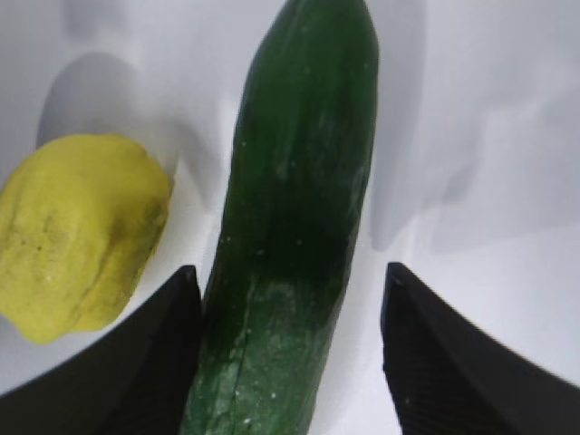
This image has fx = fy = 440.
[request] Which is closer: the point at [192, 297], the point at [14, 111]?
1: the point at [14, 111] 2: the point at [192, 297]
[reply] 2
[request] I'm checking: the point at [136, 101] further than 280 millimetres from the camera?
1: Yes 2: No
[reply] 2
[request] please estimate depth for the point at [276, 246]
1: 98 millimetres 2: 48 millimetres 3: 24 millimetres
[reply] 1
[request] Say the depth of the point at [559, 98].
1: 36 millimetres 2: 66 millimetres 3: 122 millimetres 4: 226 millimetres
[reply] 3
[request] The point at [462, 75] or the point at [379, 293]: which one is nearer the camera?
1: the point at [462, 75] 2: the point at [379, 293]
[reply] 1
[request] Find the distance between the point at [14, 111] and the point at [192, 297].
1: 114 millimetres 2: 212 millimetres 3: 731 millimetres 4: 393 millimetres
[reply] 1
